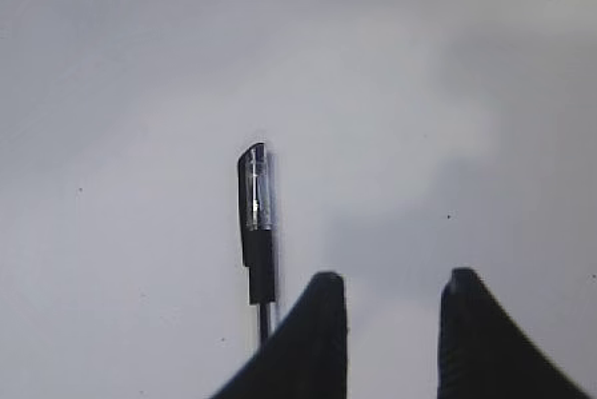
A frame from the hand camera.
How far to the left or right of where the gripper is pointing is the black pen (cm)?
left by 5.7

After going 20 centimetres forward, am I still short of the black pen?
no

